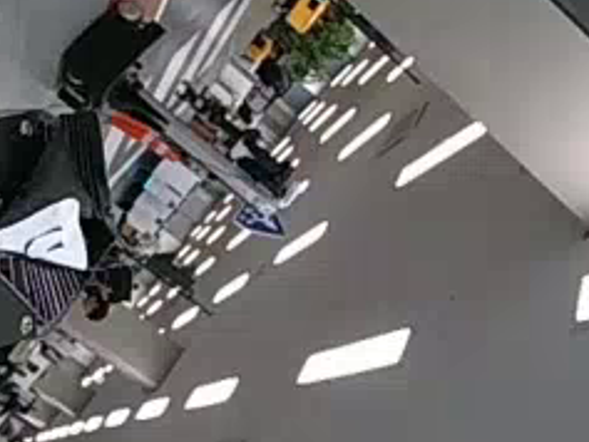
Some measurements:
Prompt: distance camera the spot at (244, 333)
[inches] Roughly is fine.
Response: 232

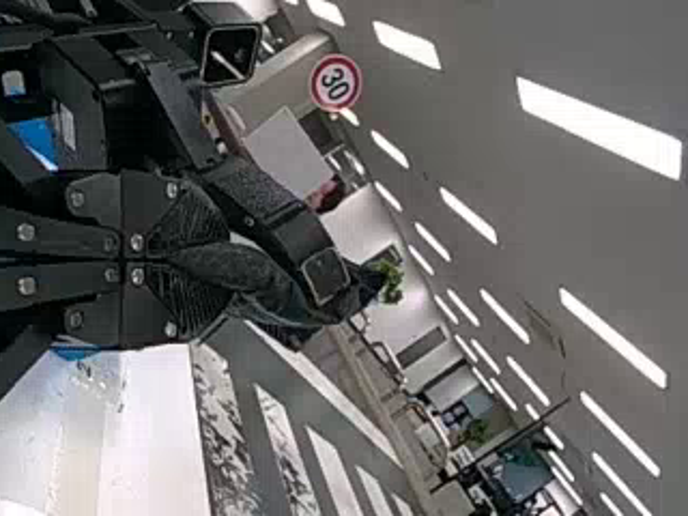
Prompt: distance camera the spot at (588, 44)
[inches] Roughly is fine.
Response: 96

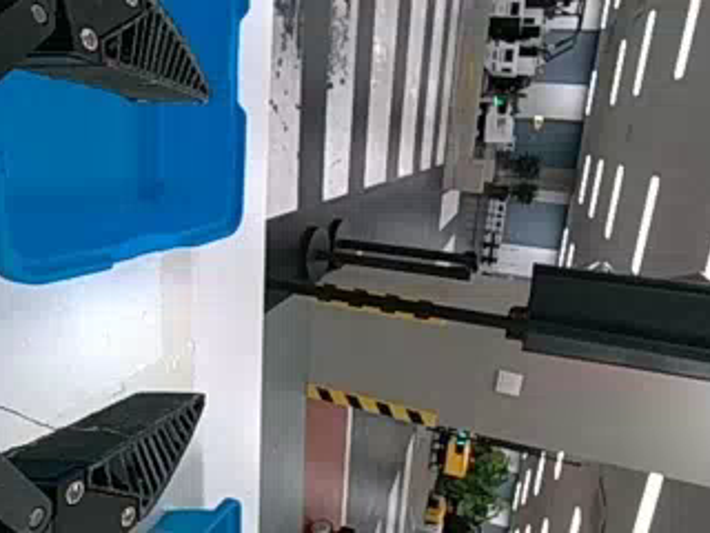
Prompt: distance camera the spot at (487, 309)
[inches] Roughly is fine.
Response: 101

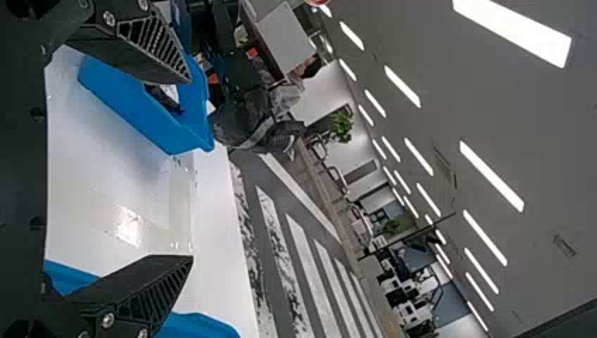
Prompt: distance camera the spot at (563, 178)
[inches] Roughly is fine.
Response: 113

